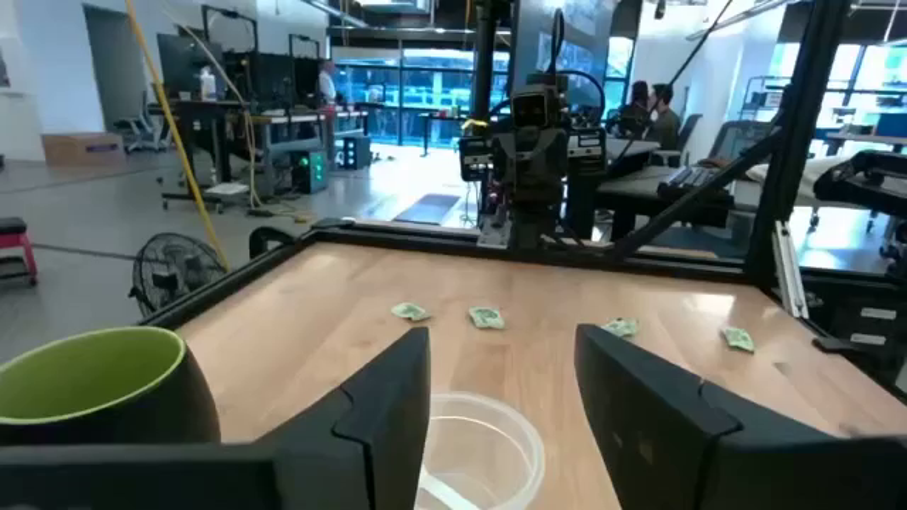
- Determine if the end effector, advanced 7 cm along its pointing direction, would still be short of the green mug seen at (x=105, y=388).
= Yes
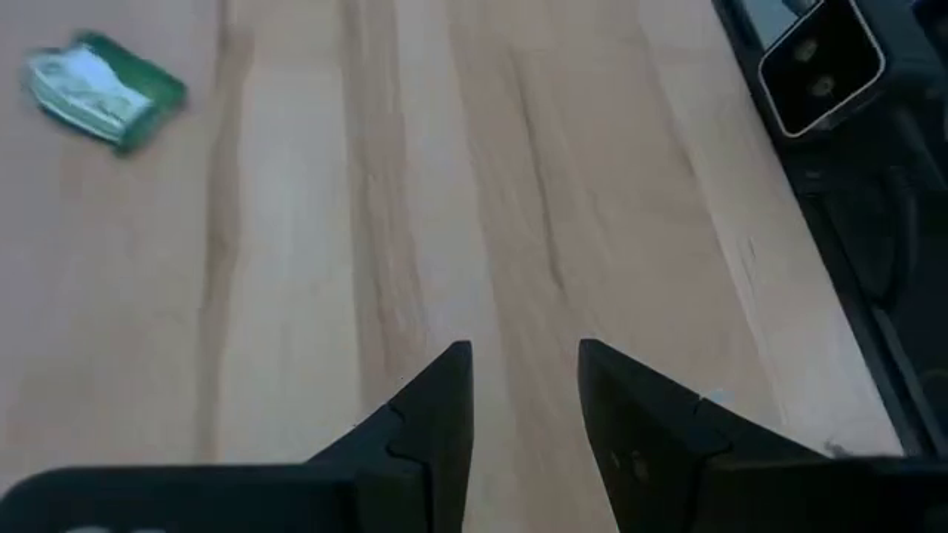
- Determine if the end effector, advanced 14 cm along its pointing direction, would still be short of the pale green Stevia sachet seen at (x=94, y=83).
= No
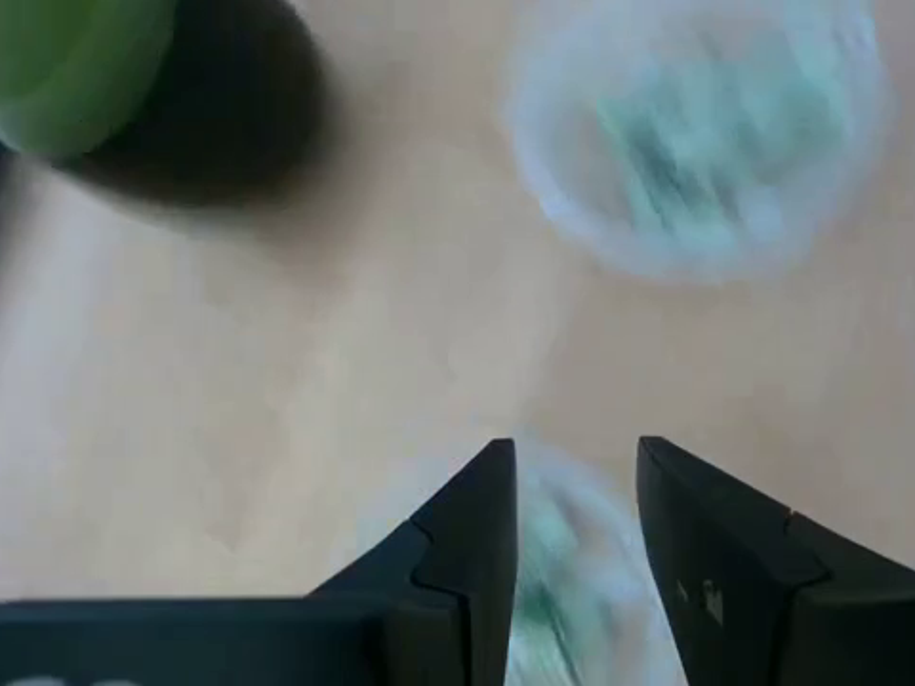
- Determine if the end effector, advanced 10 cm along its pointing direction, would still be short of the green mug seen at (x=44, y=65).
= Yes
